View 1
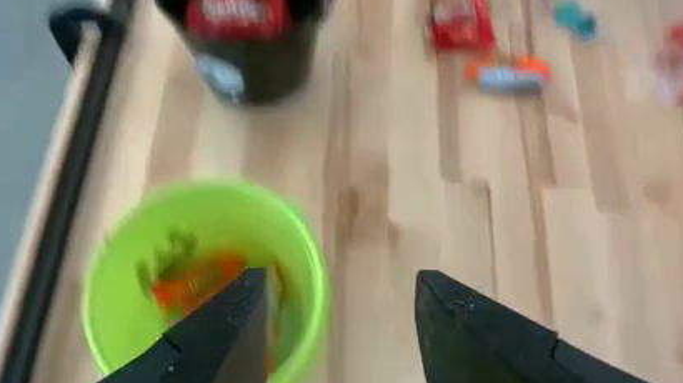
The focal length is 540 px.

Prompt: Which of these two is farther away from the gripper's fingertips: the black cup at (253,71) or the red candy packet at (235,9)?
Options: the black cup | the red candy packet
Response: the red candy packet

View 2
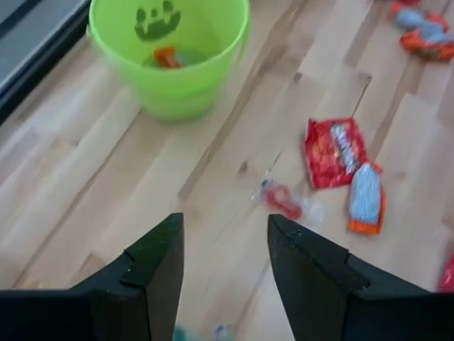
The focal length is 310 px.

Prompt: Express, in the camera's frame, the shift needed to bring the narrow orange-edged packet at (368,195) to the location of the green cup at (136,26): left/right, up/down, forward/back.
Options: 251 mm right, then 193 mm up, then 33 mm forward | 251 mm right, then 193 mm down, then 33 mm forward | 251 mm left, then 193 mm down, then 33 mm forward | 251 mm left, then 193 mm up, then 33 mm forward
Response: 251 mm left, then 193 mm up, then 33 mm forward

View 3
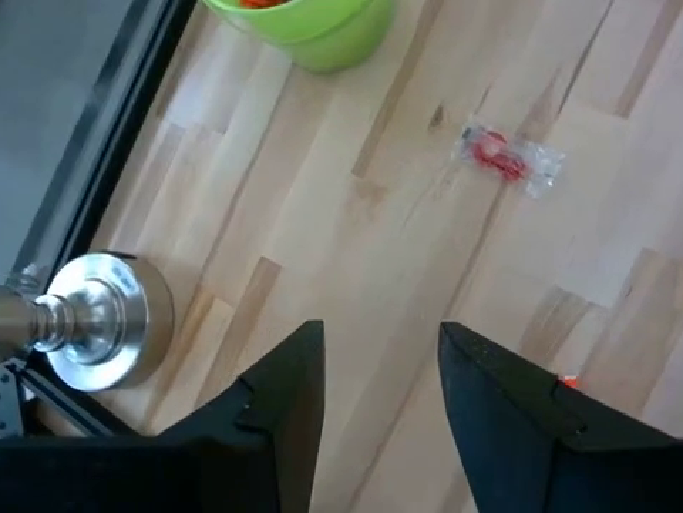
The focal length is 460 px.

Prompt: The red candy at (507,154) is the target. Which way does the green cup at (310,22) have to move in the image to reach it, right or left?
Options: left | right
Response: right

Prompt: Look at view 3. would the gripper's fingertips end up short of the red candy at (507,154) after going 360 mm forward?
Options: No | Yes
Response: No

